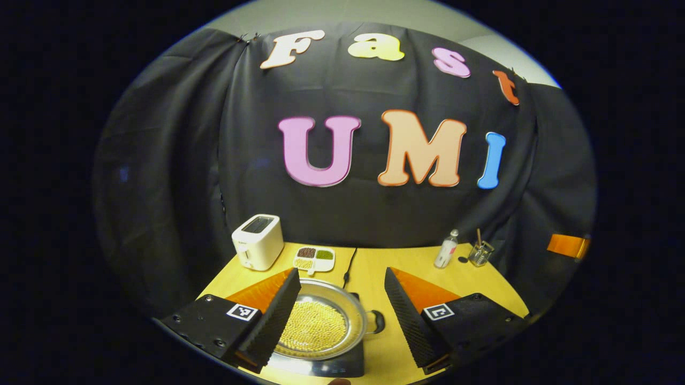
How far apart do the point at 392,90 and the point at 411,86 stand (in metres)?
0.083

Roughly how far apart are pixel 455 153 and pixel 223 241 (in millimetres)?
1176

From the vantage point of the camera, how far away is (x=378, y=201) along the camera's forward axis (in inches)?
25.35

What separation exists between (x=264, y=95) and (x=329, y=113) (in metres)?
0.317

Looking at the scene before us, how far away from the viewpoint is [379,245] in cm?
72.2

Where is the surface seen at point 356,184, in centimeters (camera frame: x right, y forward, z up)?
(5.0, 62.7, 4.2)

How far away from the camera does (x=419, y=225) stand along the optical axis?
672 millimetres

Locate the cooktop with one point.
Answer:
(350, 366)

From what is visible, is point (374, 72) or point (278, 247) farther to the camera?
point (278, 247)

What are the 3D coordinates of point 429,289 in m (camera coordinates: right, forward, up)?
(0.060, 0.091, -0.074)

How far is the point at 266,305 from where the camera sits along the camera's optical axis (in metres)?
0.072

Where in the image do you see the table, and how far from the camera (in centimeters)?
(471, 280), 45.4 centimeters

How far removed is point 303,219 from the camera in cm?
69.8

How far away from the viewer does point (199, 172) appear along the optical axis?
555mm

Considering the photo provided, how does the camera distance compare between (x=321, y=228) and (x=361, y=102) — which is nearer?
(x=361, y=102)

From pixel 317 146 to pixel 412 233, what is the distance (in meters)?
0.565

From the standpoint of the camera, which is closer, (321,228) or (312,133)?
(312,133)

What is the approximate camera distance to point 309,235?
723 millimetres

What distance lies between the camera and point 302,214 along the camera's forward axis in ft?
2.264
